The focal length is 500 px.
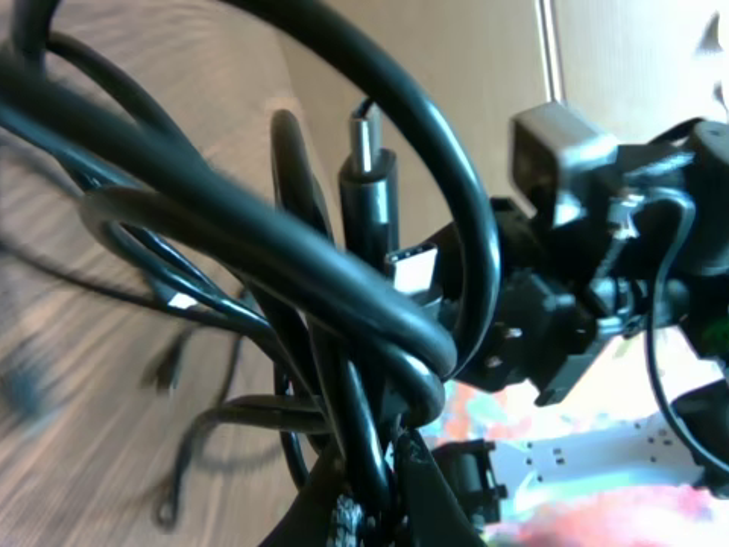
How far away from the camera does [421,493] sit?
0.214 ft

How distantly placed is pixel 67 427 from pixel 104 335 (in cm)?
5.2

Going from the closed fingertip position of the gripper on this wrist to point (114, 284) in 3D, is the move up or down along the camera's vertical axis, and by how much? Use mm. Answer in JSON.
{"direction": "up", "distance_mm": 28}

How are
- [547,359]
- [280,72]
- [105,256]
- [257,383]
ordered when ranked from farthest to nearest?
[280,72], [257,383], [105,256], [547,359]

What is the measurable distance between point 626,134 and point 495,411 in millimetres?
684

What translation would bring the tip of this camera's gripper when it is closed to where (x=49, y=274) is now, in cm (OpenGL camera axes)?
(-14.9, 3.4, -13.8)

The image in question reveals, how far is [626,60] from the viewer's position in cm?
82.1

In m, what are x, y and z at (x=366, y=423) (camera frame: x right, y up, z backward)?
(0.000, -0.024, -0.078)

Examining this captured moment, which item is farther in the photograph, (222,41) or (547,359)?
(222,41)

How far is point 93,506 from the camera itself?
0.223m

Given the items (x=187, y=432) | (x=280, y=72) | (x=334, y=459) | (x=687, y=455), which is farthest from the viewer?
(x=280, y=72)

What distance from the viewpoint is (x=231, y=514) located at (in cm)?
32.9

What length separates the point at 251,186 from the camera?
517 mm

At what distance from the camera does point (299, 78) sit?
85.3 cm

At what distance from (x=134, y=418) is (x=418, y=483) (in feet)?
0.781

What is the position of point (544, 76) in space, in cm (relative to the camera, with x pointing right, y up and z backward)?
(31.1, 34.0, -83.7)

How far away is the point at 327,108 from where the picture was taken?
0.876 meters

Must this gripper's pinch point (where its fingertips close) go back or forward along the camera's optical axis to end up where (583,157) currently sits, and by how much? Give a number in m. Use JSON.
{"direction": "forward", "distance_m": 0.103}

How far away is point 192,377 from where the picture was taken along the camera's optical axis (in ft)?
1.064

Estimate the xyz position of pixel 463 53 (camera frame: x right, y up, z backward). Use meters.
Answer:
(0.168, 0.370, -0.824)

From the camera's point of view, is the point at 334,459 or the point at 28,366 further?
the point at 28,366

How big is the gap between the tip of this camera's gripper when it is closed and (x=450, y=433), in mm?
1233

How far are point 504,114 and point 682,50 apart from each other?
0.313 m

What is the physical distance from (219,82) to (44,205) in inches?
12.16

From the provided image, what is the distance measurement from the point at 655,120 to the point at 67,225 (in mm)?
953

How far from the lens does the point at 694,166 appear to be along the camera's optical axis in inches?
8.99

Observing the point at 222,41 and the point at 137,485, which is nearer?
the point at 137,485
